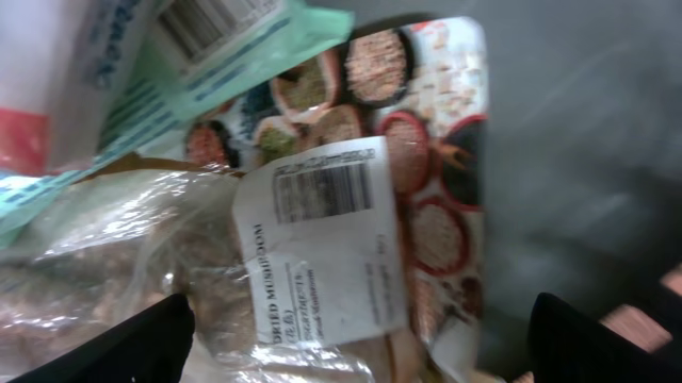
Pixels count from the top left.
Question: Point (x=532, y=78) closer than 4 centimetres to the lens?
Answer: Nope.

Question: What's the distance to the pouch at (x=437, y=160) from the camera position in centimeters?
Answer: Roughly 9 centimetres.

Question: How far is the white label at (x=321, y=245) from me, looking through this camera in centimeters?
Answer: Roughly 9 centimetres.

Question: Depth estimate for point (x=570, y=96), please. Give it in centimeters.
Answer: Roughly 10 centimetres.

